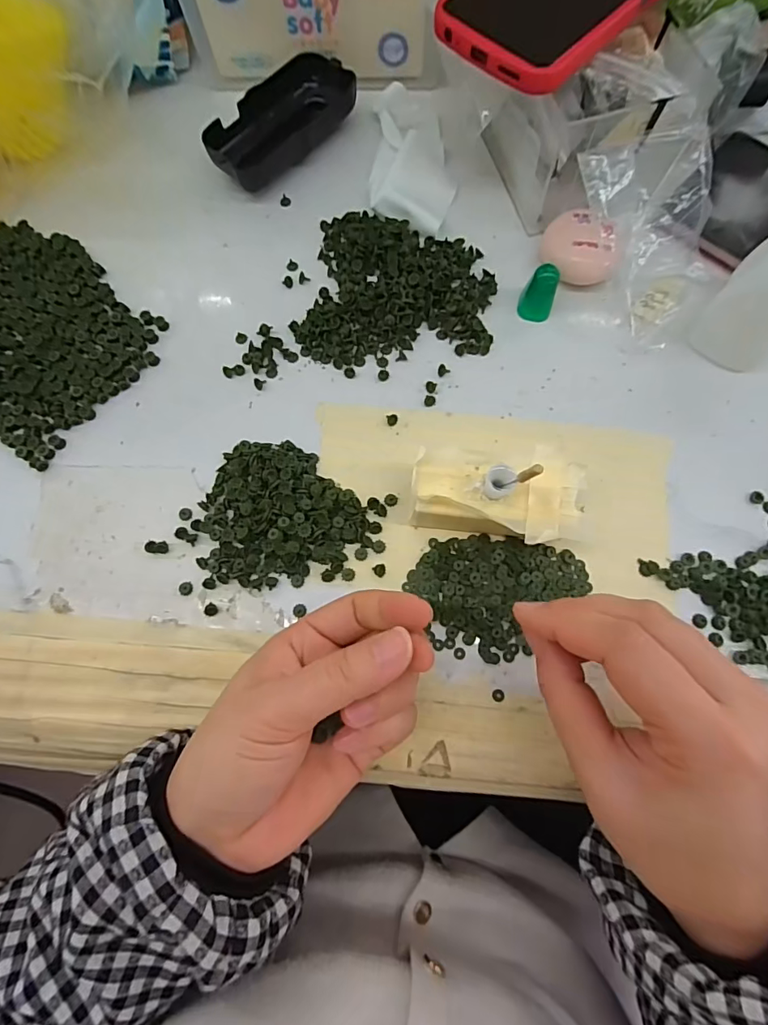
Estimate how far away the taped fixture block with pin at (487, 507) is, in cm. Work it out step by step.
Endpoints: (412, 496), (579, 496)
True size ≈ 8.7 cm
Apparent size = 579 − 412 = 167 px
Focal length ≈ 470 px
Depth = focal length × true size ÷ apparent size = 470 × 8.7 ÷ 167 = 24.5 cm
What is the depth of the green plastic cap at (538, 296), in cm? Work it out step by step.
Endpoints: (547, 263), (530, 322)
True size ≈ 3.7 cm
Apparent size = √((547 − 530)² + (322 − 263)²) = 61 px
Depth = focal length × true size ÷ apparent size = 470 × 3.7 ÷ 61 = 28.5 cm
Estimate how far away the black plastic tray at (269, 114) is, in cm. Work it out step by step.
Endpoints: (221, 170), (342, 65)
True size ≈ 11.1 cm
Apparent size = √((342 − 221)² + (170 − 65)²) = 160 px
Depth = focal length × true size ÷ apparent size = 470 × 11.1 ÷ 160 = 32.6 cm
